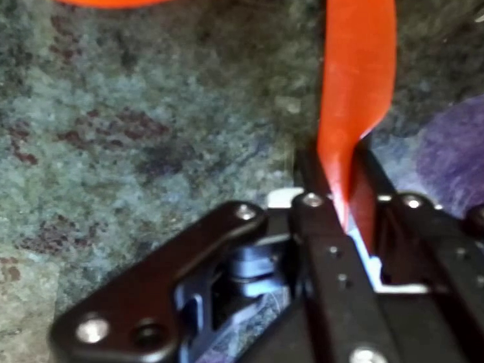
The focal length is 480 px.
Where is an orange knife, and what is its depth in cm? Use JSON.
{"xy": [359, 28], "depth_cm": 14.8}
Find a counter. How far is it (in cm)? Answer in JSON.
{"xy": [119, 106], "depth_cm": 16.8}
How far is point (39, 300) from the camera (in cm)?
21.6
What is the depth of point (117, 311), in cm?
8.7
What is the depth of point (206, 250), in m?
0.105
